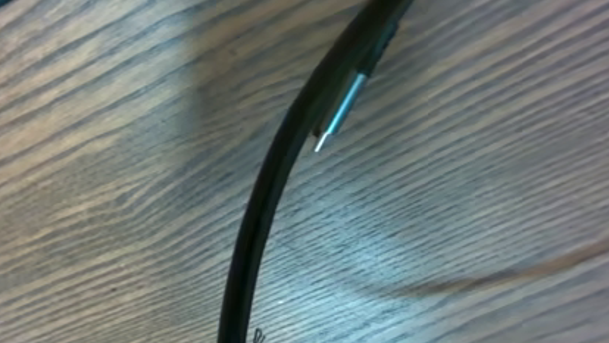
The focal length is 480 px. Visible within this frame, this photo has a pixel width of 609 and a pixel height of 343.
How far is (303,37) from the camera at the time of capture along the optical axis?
14.8 cm

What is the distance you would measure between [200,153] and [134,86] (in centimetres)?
3.1

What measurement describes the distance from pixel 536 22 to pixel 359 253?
0.091 m

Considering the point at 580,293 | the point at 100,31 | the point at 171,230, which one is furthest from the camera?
the point at 580,293

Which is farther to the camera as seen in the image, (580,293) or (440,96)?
(580,293)

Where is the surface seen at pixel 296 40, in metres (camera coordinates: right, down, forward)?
(-0.003, -0.039, 0.148)

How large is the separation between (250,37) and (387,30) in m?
0.040

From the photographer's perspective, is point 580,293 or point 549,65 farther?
point 580,293

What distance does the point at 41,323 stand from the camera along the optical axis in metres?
0.187

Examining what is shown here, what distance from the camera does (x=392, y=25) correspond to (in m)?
0.144

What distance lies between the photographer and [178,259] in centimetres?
17.7

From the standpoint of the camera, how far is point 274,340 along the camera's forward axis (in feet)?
0.642

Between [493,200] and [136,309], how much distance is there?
5.58 inches

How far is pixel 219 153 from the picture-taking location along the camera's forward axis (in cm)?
16.1

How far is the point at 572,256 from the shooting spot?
185 millimetres

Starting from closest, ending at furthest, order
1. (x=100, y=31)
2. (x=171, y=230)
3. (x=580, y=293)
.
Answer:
(x=100, y=31) → (x=171, y=230) → (x=580, y=293)

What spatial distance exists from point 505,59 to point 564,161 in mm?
42

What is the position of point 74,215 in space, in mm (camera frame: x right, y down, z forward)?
(-86, 16, 167)

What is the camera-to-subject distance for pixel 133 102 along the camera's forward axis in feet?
0.498

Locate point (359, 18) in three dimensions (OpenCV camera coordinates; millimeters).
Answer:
(15, -43, 143)

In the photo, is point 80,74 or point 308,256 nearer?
point 80,74

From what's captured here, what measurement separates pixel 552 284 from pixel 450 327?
40 millimetres

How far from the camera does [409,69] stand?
0.504 feet
